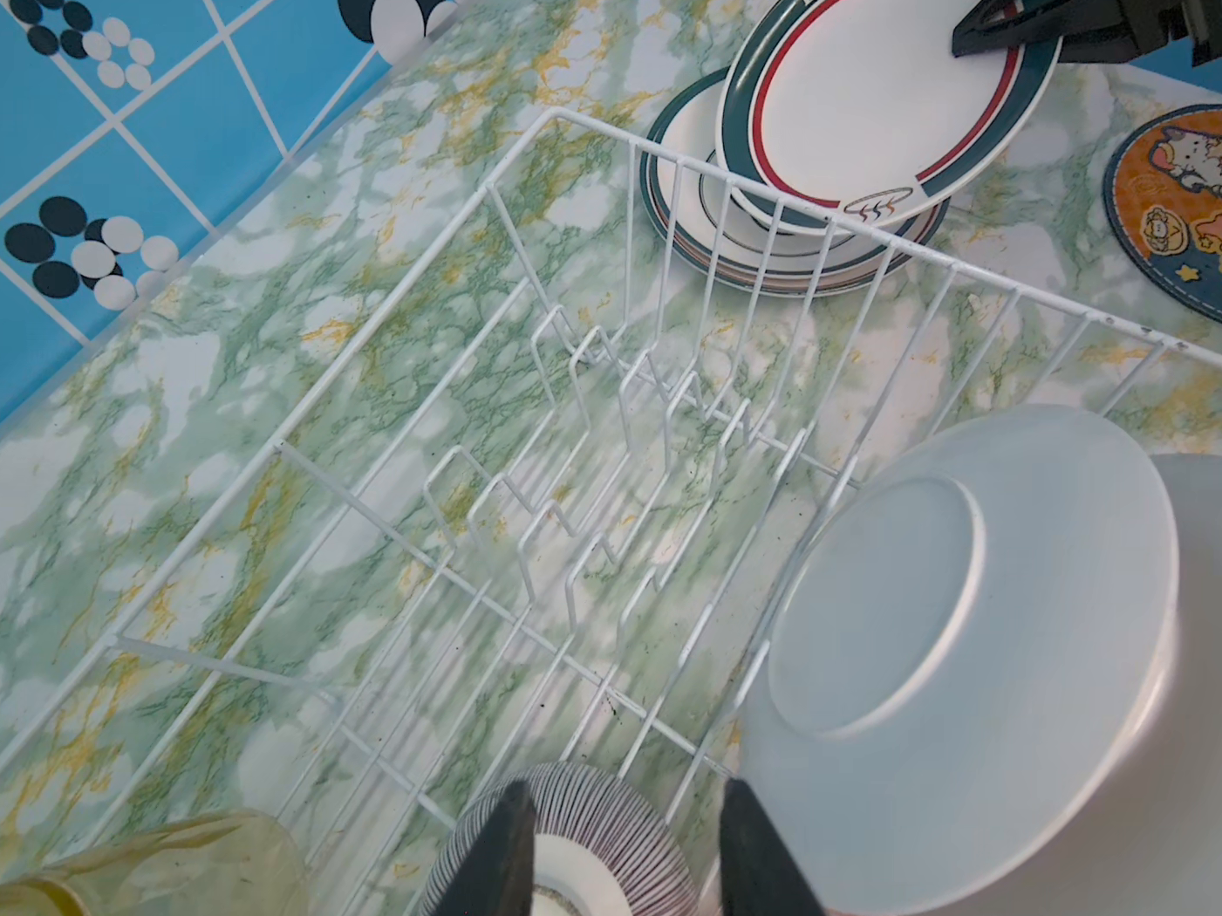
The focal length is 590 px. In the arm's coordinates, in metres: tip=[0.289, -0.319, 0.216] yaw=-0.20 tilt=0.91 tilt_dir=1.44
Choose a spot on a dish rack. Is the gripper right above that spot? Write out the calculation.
Dish rack: pixel (559, 495)
Going straight down, the gripper lands at: (657, 786)
Error right in the image ≈ -0.050 m
Error up in the image ≈ 0.141 m
Image right, in the arm's axes = (cos(yaw), sin(yaw)) = (cos(-0.20), sin(-0.20)) = (0.980, -0.199)
Image up, in the arm's axes = (-sin(yaw), cos(yaw)) = (0.199, 0.980)
Move = error right · image right + error up · image up = -0.050 · (0.980, -0.199) + 0.141 · (0.199, 0.980) = (-0.021, 0.148) m
Goal = tip + move = (0.289, -0.319) + (-0.021, 0.148) = (0.268, -0.171) m
Distance to move = √((-0.021)² + 0.148²) = 0.149 m
Lined up (within 0.02 m)? 0.149 ≥ 0.02, so no
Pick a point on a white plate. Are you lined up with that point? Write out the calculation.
White plate: pixel (861, 121)
Going straight down, the gripper lands at: (657, 786)
Error right in the image ≈ 0.129 m
Error up in the image ≈ 0.314 m
Image right, in the arm's axes = (cos(yaw), sin(yaw)) = (cos(-0.20), sin(-0.20)) = (0.980, -0.199)
Image up, in the arm's axes = (-sin(yaw), cos(yaw)) = (0.199, 0.980)
Move = error right · image right + error up · image up = 0.129 · (0.980, -0.199) + 0.314 · (0.199, 0.980) = (0.189, 0.282) m
Goal = tip + move = (0.289, -0.319) + (0.189, 0.282) = (0.478, -0.037) m
Distance to move = √(0.189² + 0.282²) = 0.339 m
Lined up (within 0.02 m)? 0.339 ≥ 0.02, so no
